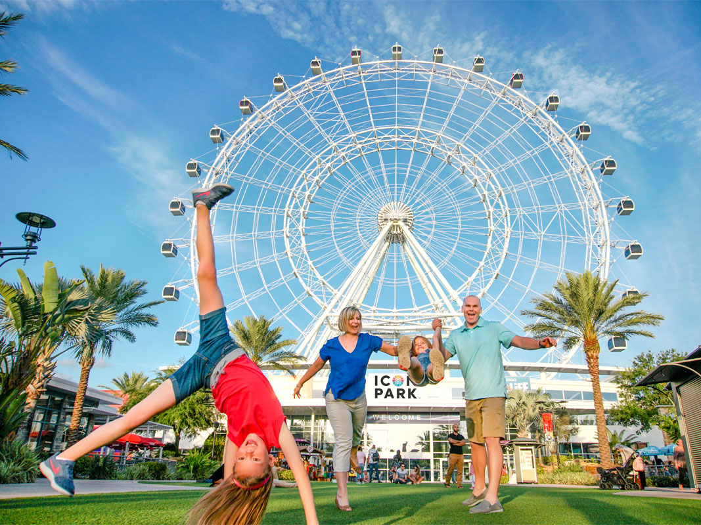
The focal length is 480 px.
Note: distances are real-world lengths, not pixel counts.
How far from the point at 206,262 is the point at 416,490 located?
20.8ft

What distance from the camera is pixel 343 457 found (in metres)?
4.33

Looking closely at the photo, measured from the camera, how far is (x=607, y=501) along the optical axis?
5164mm

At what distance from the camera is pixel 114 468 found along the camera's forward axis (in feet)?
50.7

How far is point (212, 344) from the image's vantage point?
9.70 feet

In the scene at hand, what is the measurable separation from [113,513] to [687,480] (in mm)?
14779

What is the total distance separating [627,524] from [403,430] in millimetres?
29569

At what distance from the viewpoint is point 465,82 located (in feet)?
95.0

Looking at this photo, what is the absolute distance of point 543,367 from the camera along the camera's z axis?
38.1m

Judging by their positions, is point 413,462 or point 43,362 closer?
point 43,362

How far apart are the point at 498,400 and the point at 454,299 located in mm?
23868

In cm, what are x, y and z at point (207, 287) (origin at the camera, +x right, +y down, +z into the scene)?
(-89, 16, 302)

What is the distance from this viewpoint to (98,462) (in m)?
14.8

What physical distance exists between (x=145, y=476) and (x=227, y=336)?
15591 mm

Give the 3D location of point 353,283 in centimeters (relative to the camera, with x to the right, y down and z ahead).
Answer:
(17, 127, 2857)

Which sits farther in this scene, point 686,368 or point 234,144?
point 234,144

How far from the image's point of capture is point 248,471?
7.62ft

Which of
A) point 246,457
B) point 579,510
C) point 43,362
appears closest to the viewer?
point 246,457

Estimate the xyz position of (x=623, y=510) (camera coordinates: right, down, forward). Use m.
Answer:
(2.38, 2.16, 4.13)

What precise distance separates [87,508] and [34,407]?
43.3 feet

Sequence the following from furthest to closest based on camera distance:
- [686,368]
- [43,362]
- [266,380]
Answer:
[43,362] → [686,368] → [266,380]

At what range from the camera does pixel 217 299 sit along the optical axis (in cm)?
303

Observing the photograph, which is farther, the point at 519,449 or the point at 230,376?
the point at 519,449
